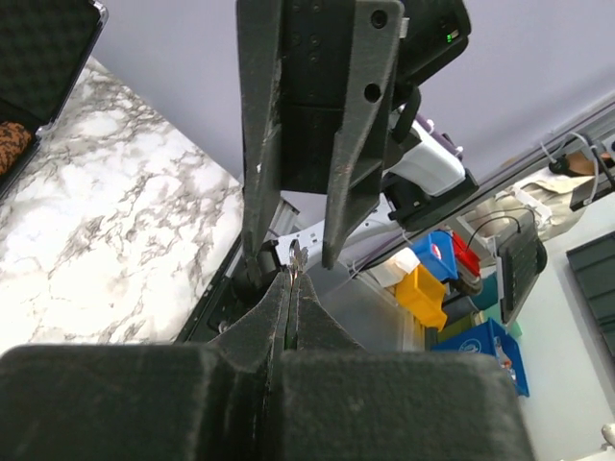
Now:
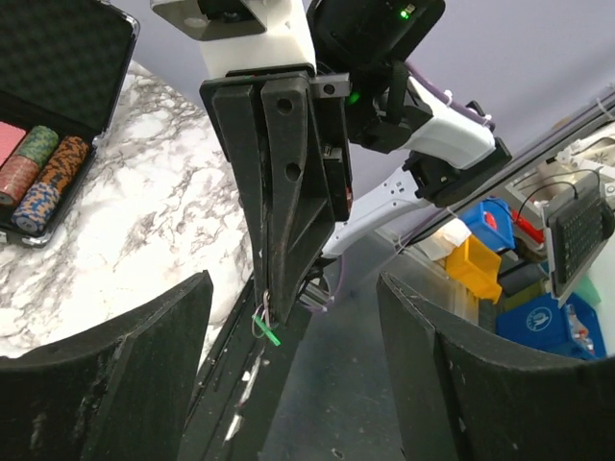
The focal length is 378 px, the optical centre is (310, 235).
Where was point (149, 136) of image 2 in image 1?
[101, 135]
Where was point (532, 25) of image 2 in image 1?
[490, 70]
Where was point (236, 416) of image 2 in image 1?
hidden
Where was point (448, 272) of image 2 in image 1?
[397, 299]
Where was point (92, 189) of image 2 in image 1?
[30, 184]
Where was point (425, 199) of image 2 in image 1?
[397, 221]
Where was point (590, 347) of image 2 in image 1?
[513, 377]
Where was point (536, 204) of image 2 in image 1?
[481, 237]
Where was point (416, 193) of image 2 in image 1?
[389, 215]
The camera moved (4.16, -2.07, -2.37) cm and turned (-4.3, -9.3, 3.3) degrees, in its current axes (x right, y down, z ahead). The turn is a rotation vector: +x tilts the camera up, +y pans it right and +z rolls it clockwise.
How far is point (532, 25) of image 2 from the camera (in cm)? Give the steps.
Same point in image 1: (490, 70)
Lens distortion: small
Without the rotation = (490, 70) rotated by (4.3, 9.3, -3.3) degrees = (569, 3)
Disparity in x = 569 − 532 = 37 px
Pixels from centre = 569 − 310 = 259 px
Depth = (focal length × move right − pixels from centre × move ahead) ÷ disparity = (378 × 4.16 − 259 × (-2.37)) ÷ 37 = (1572.48 − (-613.83)) ÷ 37 = 2186.31 ÷ 37 = 59.1 cm
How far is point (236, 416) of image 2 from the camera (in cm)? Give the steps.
Same point in image 1: hidden, so can't triangulate
Depth by eye ≈ 58.6 cm
